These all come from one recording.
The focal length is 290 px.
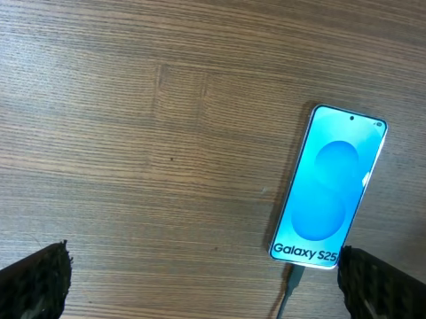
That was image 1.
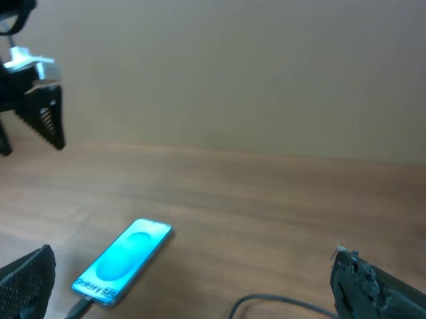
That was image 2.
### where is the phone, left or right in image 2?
left

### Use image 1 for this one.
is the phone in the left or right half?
right

